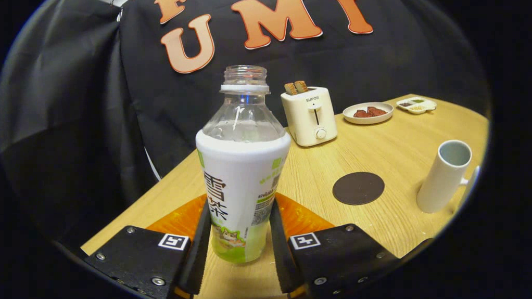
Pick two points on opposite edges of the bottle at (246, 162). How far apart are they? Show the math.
Real span ≈ 4.8 cm
Opposite edges: (202, 171), (287, 155)
Apparent span = √((287 - 202)² + (171 - 155)²) = 86 px
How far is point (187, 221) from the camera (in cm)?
9.3
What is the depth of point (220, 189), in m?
0.09
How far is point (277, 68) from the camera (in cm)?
63.0
